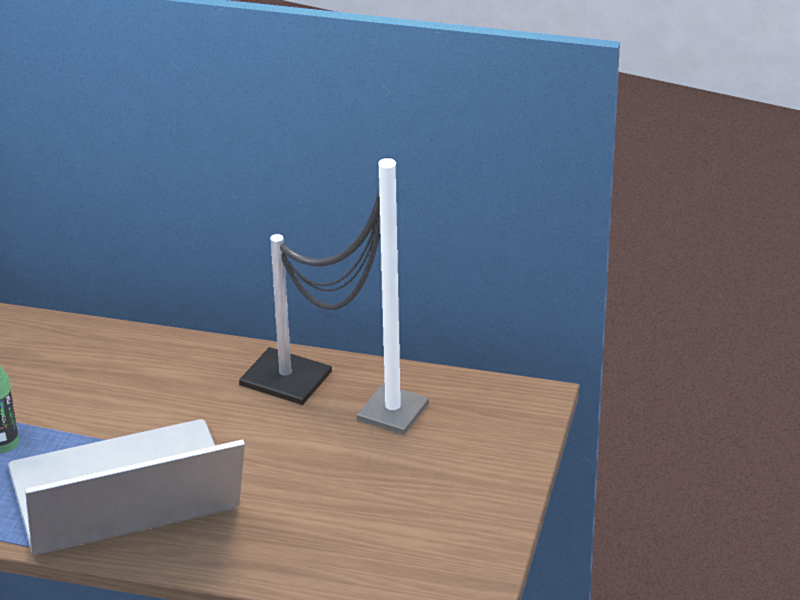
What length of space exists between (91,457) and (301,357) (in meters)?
0.386

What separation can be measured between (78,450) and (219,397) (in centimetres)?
24.6

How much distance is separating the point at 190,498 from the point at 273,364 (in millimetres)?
386

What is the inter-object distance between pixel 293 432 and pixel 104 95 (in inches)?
25.66

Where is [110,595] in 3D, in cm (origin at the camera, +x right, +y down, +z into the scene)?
(-56.9, 58.1, 400.5)

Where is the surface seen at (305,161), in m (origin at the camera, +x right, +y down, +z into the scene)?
(-0.152, -0.223, 3.284)

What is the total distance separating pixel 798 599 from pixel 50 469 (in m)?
1.722

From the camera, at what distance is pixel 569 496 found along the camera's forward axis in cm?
356.1

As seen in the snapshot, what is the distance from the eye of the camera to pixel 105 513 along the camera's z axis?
2.851m

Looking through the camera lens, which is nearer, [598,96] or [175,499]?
[175,499]

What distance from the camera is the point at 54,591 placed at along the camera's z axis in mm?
4039

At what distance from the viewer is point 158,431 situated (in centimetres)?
309.3

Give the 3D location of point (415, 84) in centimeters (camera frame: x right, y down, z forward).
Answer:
(2.4, -33.3, 314.8)

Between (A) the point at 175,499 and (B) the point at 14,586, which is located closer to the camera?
(A) the point at 175,499

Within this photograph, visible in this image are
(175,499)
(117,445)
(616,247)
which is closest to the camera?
(175,499)

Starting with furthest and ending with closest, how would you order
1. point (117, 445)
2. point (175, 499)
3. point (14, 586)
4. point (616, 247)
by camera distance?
1. point (616, 247)
2. point (14, 586)
3. point (117, 445)
4. point (175, 499)

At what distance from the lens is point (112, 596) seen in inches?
157.69

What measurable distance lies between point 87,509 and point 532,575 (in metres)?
1.119

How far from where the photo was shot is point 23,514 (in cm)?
294.7

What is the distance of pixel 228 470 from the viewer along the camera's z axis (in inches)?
112.46

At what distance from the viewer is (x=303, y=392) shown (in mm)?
3163

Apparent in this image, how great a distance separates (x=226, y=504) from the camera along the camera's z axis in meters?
2.946
